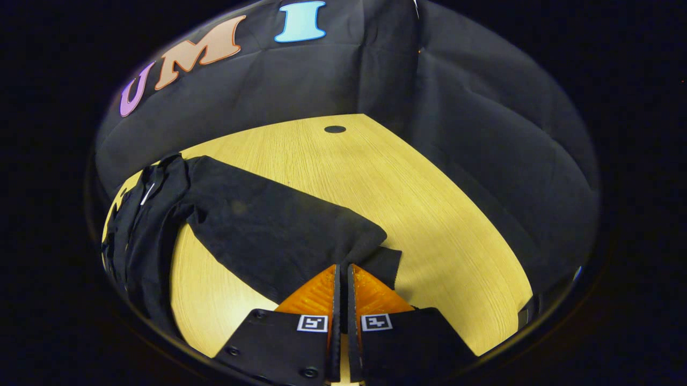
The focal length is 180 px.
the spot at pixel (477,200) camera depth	0.54 m
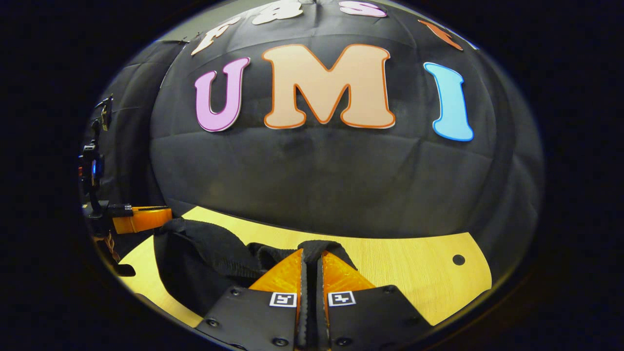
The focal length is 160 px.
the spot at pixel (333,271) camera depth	0.10 m
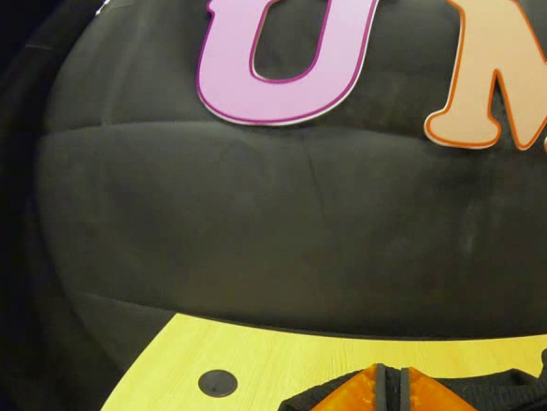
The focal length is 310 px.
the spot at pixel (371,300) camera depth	0.40 m
